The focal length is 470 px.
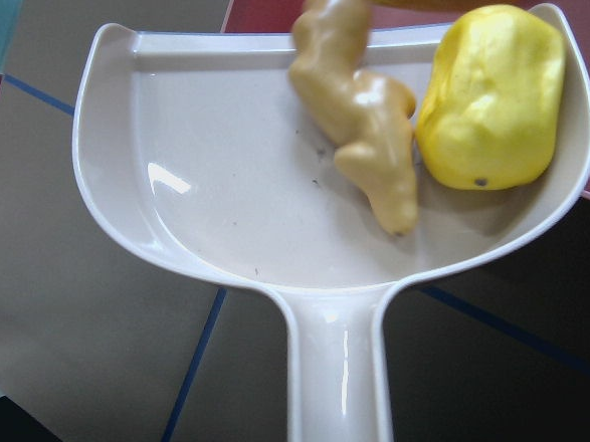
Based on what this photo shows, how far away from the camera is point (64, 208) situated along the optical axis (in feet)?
1.903

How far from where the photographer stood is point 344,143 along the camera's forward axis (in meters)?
0.222

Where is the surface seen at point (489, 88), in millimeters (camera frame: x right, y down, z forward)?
(79, -54, 189)

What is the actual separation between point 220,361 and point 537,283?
1.051 feet

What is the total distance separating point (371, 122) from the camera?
0.209 metres

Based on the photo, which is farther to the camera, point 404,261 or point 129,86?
point 129,86

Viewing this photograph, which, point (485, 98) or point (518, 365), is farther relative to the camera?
point (518, 365)

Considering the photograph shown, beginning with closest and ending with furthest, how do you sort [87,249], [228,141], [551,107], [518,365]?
1. [551,107]
2. [228,141]
3. [518,365]
4. [87,249]

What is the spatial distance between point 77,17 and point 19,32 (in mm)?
99

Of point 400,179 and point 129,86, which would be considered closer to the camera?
point 400,179

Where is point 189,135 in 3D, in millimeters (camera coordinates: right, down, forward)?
(-53, -43, 238)

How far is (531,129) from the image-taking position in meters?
0.187

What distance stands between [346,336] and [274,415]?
38.4 cm

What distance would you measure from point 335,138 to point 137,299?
1.309 feet

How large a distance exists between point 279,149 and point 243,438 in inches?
14.82

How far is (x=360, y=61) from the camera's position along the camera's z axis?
0.781 ft

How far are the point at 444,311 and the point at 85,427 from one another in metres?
0.466

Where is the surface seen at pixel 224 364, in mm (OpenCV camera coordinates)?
(-75, 154, 500)

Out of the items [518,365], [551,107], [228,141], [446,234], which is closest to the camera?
[551,107]

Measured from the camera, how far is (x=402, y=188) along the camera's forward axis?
0.203 m

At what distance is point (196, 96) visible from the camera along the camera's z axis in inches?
9.61

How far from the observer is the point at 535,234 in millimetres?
160

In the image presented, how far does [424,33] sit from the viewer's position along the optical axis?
24.1 cm
